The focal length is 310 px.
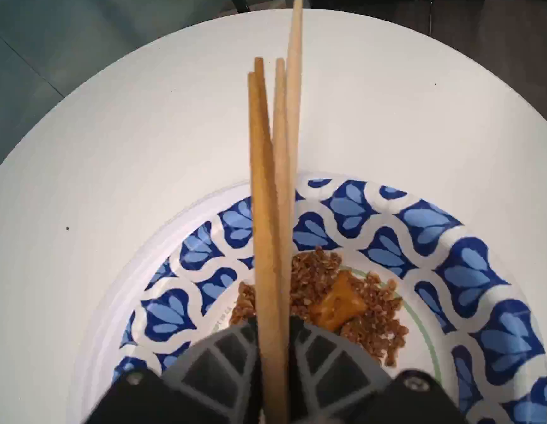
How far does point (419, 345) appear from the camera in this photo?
129 mm

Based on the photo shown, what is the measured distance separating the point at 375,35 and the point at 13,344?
0.468m

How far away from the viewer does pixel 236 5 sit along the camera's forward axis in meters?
1.334

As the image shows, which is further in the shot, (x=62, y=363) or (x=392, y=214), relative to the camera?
(x=62, y=363)

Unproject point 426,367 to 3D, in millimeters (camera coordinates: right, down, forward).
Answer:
(67, 68, 123)

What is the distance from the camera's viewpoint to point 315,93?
271mm

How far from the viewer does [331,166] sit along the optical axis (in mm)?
225

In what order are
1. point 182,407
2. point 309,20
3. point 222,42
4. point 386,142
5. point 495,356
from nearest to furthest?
point 182,407, point 495,356, point 386,142, point 309,20, point 222,42

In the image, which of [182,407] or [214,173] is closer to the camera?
[182,407]

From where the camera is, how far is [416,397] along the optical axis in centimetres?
6.4

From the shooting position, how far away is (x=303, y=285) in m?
0.156

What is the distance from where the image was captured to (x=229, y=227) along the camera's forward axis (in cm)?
16.2

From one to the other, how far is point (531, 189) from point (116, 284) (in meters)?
0.278

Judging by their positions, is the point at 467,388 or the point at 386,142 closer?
the point at 467,388

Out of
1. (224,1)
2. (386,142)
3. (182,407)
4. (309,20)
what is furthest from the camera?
(224,1)

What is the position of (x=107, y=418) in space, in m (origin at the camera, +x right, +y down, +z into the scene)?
(-0.037, 0.045, 0.058)

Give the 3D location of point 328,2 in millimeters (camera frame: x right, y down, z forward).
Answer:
(306, -1170, 1651)

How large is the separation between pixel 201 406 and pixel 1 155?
824mm

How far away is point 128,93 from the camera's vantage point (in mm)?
416

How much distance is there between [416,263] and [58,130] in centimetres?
54.7

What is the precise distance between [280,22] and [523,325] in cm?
38.3

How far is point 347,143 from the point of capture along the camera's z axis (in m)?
0.230
